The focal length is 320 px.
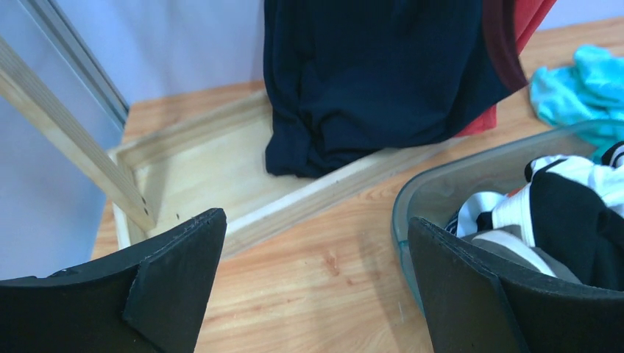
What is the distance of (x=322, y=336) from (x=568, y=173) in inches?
12.05

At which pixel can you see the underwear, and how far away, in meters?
(566, 213), 0.290 meters

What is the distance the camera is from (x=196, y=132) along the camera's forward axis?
0.531 m

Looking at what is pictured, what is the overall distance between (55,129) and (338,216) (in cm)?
32.6

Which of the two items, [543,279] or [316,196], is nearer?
[543,279]

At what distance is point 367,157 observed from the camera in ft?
1.413

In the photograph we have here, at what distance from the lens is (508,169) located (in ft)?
1.360

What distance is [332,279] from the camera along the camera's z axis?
388mm

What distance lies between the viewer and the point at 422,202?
1.249 ft

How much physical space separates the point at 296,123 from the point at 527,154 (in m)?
0.319

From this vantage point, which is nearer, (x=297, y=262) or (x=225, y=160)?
(x=297, y=262)

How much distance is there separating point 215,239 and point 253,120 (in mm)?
451

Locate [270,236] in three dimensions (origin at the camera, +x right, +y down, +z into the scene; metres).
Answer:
(-0.063, 0.076, 0.426)

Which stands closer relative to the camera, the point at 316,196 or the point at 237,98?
the point at 316,196

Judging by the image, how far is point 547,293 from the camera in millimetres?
61

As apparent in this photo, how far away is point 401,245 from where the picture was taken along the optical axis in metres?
0.321

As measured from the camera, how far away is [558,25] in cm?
68.1

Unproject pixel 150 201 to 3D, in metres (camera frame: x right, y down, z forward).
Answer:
(-0.252, 0.033, 0.476)
